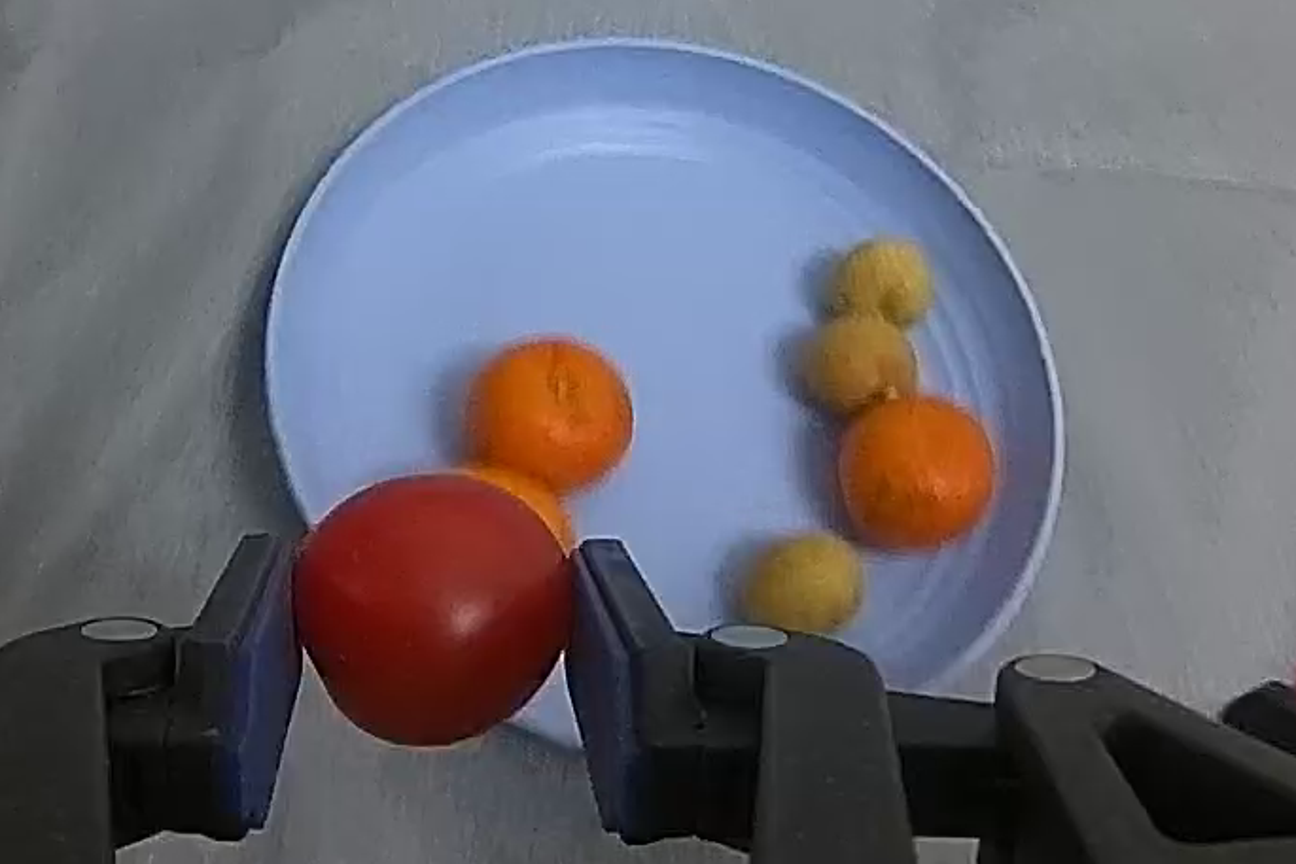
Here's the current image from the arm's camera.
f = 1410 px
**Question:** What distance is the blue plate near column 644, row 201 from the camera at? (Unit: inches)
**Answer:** 14.7 inches

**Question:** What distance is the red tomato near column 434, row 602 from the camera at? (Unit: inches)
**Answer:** 5.3 inches

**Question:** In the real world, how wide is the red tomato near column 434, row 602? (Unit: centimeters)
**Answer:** 2.7 centimeters

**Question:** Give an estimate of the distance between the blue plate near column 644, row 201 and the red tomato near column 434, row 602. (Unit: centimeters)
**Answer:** 24.8 centimeters

